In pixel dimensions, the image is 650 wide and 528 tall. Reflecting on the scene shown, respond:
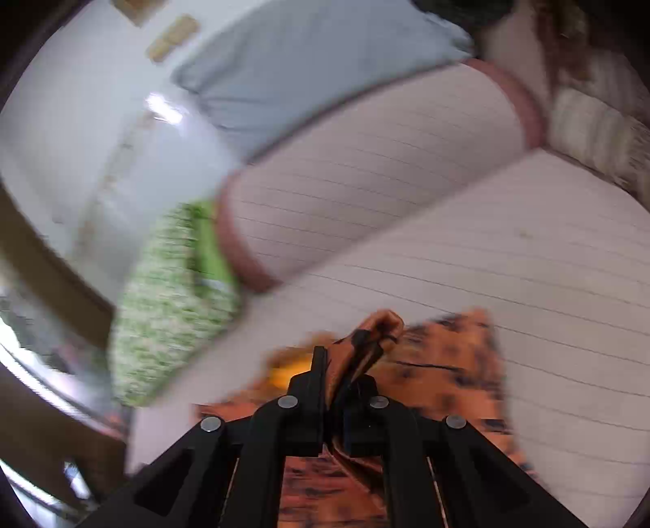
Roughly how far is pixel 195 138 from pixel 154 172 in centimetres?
20.8

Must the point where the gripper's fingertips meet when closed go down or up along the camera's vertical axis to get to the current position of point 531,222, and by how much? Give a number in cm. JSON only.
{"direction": "up", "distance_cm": 11.9}

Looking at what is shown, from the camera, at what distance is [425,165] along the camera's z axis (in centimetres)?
39.4

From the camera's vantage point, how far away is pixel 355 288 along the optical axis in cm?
35.9

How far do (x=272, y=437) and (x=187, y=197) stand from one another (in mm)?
880

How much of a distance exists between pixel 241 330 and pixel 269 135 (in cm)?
43.0

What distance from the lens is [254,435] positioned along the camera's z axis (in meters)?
0.061

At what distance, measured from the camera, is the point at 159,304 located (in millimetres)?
439

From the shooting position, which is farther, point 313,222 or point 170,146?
point 170,146

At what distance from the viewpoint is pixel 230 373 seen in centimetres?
39.0

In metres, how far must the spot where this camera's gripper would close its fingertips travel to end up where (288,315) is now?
0.283

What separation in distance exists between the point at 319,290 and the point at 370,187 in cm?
20.9

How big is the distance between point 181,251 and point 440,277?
1.600 feet

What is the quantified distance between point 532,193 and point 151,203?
1.070 meters

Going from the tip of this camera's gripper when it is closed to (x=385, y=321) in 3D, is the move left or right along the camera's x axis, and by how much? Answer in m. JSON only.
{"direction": "right", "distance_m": 0.023}

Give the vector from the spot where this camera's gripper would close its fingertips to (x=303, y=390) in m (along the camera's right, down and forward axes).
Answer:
(-0.011, 0.003, -0.041)

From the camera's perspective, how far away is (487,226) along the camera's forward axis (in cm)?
28.6

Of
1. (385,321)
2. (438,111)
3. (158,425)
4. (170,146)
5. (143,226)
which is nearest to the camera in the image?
(385,321)

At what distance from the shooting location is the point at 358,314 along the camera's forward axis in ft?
1.062

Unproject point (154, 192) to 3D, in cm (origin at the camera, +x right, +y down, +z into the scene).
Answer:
(-62.2, -33.0, 68.5)

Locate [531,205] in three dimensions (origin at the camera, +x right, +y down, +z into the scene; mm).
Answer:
(285, -113, 254)

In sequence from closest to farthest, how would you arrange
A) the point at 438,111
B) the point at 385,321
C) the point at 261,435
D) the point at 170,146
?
the point at 261,435
the point at 385,321
the point at 438,111
the point at 170,146

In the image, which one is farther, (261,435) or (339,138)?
(339,138)

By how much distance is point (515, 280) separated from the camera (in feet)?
0.721

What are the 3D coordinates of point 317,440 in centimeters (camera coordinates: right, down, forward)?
(-0.3, 4.7, 6.6)

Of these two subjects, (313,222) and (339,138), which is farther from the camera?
(313,222)

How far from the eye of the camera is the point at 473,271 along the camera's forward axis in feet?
0.854
